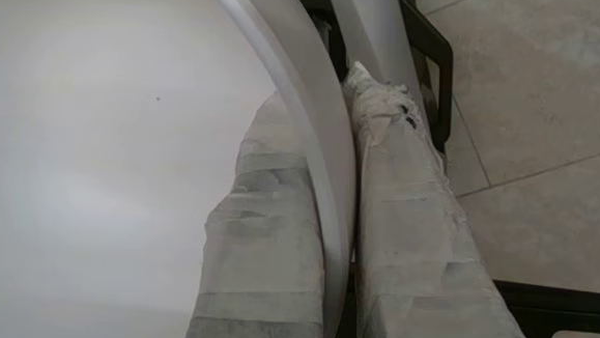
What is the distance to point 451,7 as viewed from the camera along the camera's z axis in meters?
1.064

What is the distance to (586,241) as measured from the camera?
1205 millimetres

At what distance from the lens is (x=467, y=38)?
3.548ft

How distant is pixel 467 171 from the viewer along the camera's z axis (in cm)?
119.1

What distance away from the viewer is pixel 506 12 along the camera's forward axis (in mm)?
1049

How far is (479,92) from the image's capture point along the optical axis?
112.0 cm

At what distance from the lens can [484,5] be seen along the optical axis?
1.051 meters

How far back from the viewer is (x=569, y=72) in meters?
1.071
